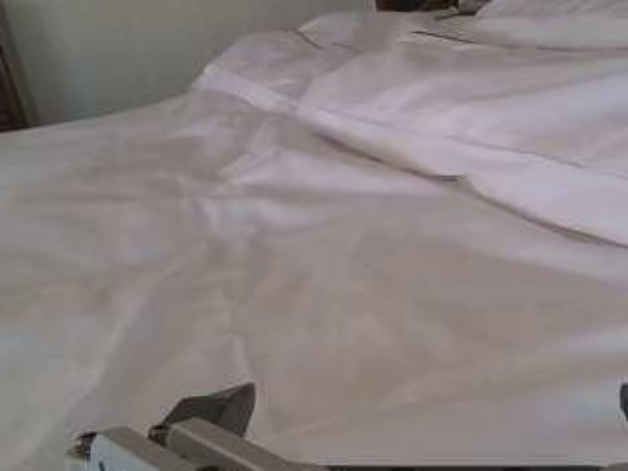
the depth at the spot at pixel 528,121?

Roughly 57.0 cm

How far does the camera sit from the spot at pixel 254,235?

Roughly 66.2 cm

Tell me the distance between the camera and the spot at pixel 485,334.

Roughly 42.7 cm

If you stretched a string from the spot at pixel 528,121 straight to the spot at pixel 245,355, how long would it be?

Roughly 27.4 cm

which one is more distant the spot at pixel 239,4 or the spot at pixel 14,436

The spot at pixel 239,4

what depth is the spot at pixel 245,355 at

Roughly 48.1 cm

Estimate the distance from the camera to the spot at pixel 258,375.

Roughly 45.7 cm

